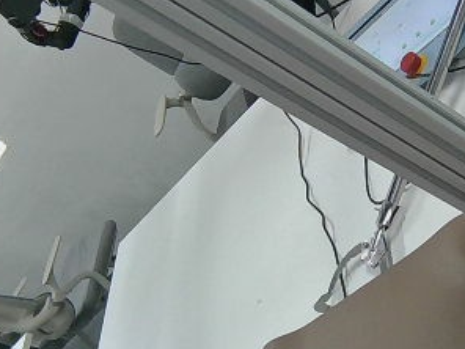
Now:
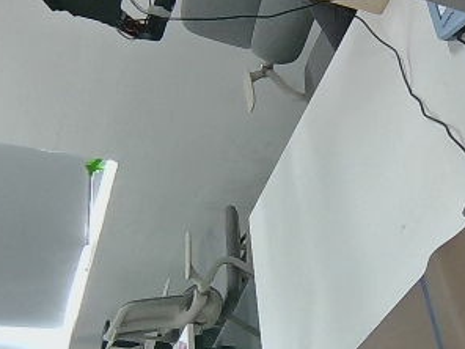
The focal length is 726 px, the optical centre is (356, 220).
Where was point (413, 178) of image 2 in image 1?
[281, 256]
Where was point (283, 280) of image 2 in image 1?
[132, 318]
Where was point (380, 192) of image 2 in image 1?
[248, 260]
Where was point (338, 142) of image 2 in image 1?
[223, 198]
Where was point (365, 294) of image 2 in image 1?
out of view
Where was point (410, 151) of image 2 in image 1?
[285, 230]
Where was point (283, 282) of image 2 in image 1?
[132, 319]
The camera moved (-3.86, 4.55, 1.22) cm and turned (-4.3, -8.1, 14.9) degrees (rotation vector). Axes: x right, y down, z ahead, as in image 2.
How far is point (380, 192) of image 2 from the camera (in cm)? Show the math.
Match in image 1: (248, 260)
Lens distortion: small
With the camera's turn undone = (248, 260) rotated by (4.3, 8.1, -14.9) degrees = (357, 219)
Parallax in y = 219 - 192 = 27 px
Pixels from centre = 219 - 220 = -1 px
Depth = (focal length * move down - pixels from centre * move ahead) / parallax = (726 * 4.55 - (-1) * 1.22) / 27 = (3303.3 - (-1.22)) / 27 = 3304.52 / 27 = 122.4 cm
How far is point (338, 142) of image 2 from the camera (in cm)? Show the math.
Match in image 1: (223, 198)
Lens distortion: small
With the camera's turn undone = (223, 198) rotated by (4.3, 8.1, -14.9) degrees = (318, 166)
Parallax in y = 166 - 142 = 24 px
Pixels from centre = 166 - 220 = -54 px
Depth = (focal length * move down - pixels from centre * move ahead) / parallax = (726 * 4.55 - (-54) * 1.22) / 24 = (3303.3 - (-65.88)) / 24 = 3369.18 / 24 = 140.4 cm
